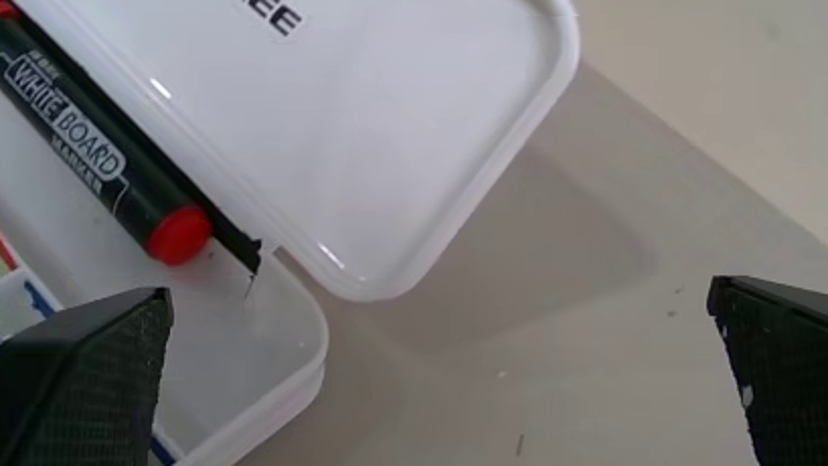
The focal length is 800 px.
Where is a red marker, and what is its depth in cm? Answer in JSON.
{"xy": [154, 211], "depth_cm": 20.4}
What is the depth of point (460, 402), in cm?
21.0
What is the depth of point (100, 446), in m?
0.078
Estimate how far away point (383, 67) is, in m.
0.197
